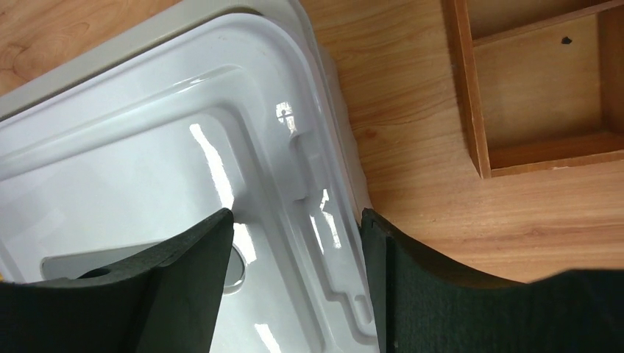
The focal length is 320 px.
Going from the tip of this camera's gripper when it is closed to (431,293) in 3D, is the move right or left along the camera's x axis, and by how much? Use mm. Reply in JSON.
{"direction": "right", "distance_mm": 31}

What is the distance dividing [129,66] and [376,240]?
5.19 inches

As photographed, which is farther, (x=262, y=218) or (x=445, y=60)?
(x=445, y=60)

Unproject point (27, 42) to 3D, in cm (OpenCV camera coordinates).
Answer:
(-33.7, -15.9, 37.6)

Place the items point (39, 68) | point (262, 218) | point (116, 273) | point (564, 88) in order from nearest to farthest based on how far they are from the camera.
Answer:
point (116, 273)
point (262, 218)
point (564, 88)
point (39, 68)

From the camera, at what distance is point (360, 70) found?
0.872 ft

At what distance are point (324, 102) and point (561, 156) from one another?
0.17 m

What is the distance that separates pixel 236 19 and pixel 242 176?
0.212ft

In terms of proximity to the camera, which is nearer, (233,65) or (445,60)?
(233,65)

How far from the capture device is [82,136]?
161mm

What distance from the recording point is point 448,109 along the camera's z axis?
0.831 ft

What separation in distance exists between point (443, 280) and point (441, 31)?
0.23 metres

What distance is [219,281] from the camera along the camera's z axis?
0.412 feet

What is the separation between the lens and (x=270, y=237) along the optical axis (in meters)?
0.15

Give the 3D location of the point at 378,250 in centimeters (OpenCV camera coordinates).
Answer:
(2.4, 2.7, 11.1)

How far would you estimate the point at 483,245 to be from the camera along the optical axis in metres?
0.28

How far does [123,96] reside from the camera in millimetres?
147

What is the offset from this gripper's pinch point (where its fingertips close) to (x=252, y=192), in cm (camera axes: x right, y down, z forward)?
(-2.0, -1.2, -0.5)

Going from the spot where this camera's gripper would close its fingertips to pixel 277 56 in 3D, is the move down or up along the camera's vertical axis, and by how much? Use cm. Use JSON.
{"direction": "up", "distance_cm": 6.6}

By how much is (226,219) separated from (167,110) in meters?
0.06

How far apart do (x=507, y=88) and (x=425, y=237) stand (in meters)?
0.14

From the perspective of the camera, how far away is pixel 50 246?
0.20 meters

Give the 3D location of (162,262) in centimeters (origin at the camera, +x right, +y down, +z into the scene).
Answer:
(-3.8, 2.3, 8.2)

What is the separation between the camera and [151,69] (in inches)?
5.47

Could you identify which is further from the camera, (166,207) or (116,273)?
(166,207)

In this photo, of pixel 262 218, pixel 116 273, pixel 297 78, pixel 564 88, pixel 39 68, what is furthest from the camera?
pixel 39 68

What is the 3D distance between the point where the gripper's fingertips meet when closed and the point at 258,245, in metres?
0.02
